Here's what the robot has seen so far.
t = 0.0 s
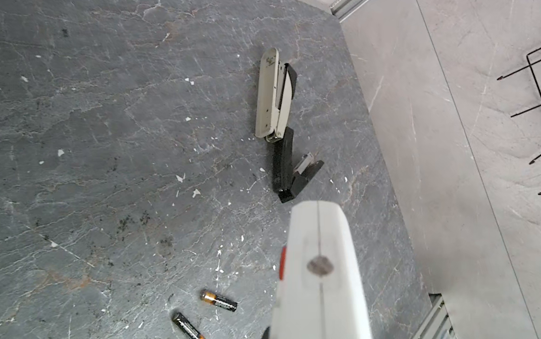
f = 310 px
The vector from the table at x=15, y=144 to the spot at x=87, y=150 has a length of 5 cm.
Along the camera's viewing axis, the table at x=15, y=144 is 30 cm out.
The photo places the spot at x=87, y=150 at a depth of 34 cm.
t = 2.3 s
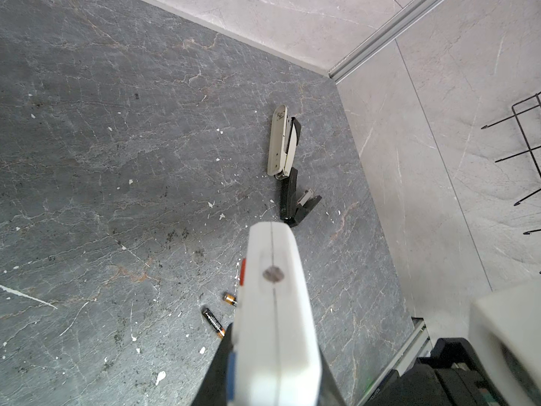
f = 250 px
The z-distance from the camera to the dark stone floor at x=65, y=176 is 28 cm.
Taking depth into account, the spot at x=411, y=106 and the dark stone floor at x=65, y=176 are 77 cm apart.
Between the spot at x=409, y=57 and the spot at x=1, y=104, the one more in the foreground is the spot at x=1, y=104.
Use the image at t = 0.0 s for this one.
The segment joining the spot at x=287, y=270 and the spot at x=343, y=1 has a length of 85 cm.
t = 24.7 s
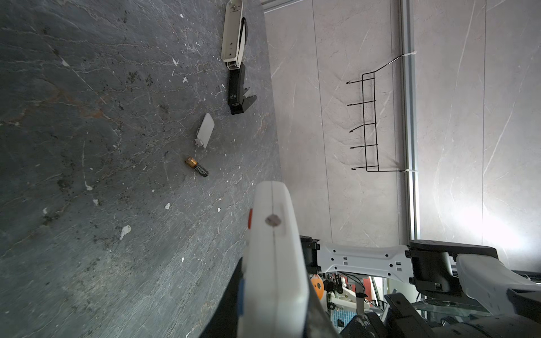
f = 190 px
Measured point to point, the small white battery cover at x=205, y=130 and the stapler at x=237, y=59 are 18 cm apart.
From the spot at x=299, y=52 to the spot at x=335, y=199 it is 58 cm.
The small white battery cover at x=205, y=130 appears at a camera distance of 31 cm.
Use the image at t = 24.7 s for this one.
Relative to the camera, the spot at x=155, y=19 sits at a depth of 23 cm.
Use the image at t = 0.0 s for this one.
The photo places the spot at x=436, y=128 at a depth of 69 cm.
